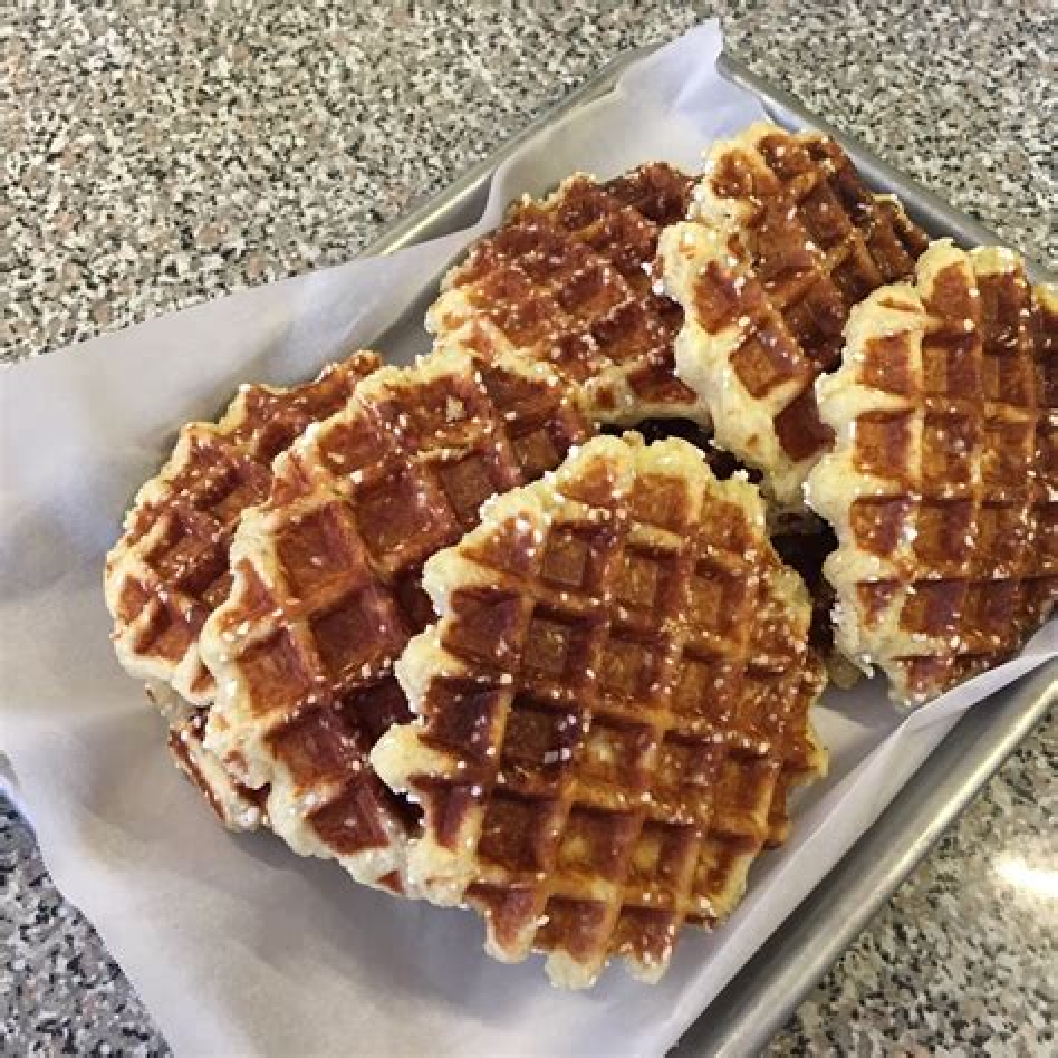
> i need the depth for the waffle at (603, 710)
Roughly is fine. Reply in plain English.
Maybe 47 cm.
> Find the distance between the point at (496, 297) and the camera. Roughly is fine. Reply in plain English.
55 cm.
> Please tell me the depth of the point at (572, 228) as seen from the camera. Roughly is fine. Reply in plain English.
I'd say 58 cm.
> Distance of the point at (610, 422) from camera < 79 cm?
Yep.
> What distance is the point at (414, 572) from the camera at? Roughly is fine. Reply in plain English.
Somewhere near 48 cm.
